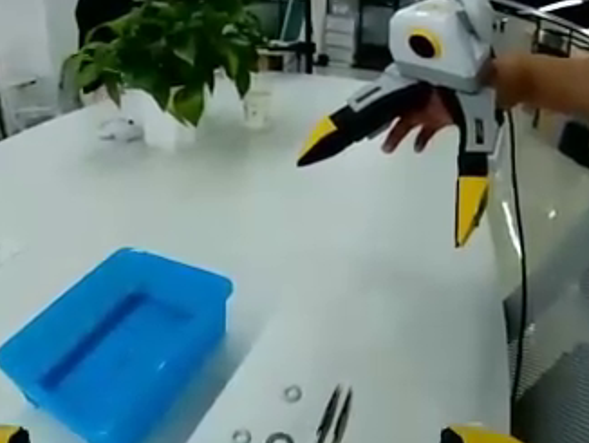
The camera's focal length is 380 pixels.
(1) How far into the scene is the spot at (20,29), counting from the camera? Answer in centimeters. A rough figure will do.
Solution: 221 cm
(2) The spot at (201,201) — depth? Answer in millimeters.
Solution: 534 mm
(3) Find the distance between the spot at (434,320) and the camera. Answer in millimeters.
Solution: 355 mm
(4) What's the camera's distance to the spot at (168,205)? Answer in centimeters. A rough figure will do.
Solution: 52 cm
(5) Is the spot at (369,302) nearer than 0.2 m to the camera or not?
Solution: No
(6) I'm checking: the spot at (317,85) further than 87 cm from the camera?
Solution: Yes
